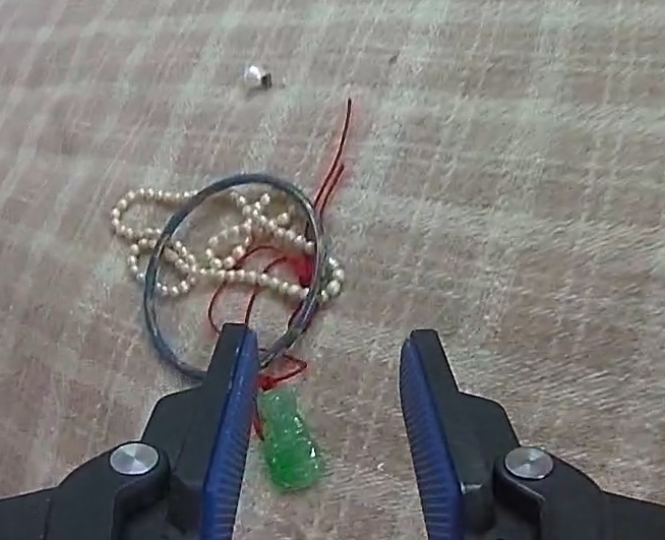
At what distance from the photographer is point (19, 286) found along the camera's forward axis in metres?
0.251

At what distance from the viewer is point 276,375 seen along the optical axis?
18.5 cm

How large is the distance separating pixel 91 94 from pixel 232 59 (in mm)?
83

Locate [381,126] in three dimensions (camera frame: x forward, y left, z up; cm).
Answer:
(20.1, -1.6, 4.7)

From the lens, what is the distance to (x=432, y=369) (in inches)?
3.79

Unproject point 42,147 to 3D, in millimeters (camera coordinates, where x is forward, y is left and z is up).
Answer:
(280, 143, 56)

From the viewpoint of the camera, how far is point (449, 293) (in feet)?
0.563

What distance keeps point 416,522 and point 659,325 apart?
79 mm

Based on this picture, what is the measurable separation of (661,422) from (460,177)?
0.301 ft

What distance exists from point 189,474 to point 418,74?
16.5 centimetres

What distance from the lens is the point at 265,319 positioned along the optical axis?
194 mm

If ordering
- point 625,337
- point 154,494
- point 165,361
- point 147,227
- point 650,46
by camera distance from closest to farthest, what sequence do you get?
point 154,494
point 625,337
point 650,46
point 165,361
point 147,227

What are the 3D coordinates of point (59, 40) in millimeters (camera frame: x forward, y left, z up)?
(314, 156, 126)

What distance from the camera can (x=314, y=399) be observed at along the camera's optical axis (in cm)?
17.8

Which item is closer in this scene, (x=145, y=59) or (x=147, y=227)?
(x=147, y=227)

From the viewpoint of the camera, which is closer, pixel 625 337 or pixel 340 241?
pixel 625 337

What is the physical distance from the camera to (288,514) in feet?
0.552

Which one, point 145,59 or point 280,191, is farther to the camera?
point 145,59

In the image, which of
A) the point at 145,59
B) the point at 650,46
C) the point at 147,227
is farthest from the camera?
the point at 145,59

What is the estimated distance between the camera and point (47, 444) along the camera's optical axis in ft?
0.704

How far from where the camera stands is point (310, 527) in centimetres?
16.4

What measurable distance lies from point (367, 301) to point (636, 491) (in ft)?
0.302
